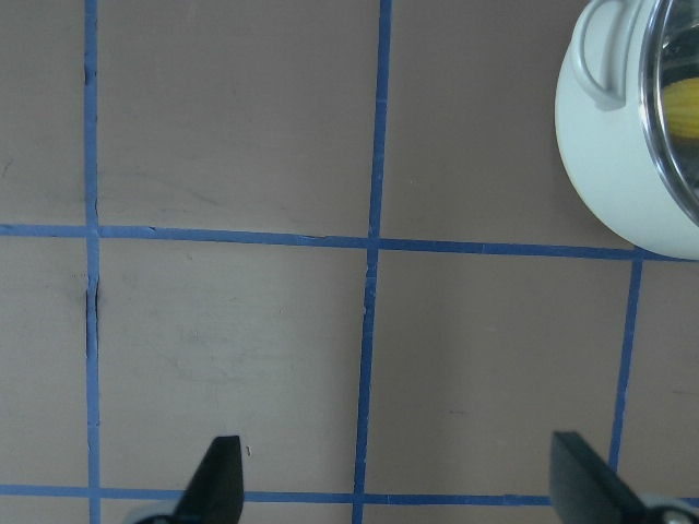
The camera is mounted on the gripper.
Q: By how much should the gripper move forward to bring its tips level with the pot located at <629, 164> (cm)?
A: 18.0 cm
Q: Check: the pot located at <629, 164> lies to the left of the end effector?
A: nope
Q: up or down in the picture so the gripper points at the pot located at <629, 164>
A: up
